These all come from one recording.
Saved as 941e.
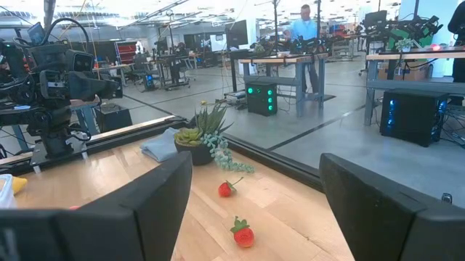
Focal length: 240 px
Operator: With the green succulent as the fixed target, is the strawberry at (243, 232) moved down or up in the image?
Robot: up
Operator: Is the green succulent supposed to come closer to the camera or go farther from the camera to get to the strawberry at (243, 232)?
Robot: closer
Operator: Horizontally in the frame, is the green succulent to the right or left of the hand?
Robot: left
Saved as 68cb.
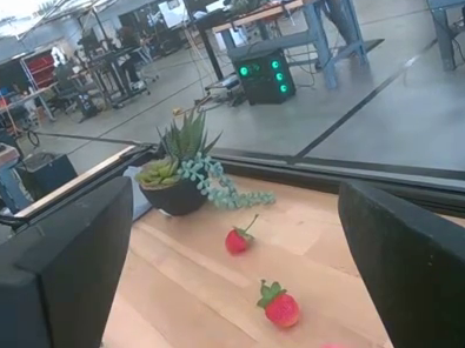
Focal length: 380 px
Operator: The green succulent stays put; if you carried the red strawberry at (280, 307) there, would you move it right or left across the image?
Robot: left
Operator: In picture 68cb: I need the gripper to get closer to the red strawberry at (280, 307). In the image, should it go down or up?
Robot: down
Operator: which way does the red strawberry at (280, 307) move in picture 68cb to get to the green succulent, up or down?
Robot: up
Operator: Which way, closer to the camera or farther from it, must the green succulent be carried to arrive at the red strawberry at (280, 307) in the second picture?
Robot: closer
